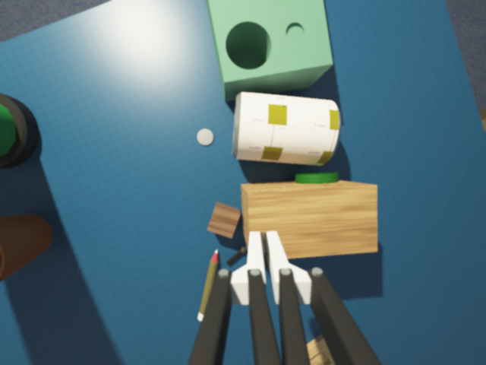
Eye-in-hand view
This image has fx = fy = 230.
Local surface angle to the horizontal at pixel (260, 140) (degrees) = 28
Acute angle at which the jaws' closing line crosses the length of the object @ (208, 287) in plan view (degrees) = 76
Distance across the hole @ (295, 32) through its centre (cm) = 1.9
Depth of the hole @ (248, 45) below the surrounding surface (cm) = 5.1
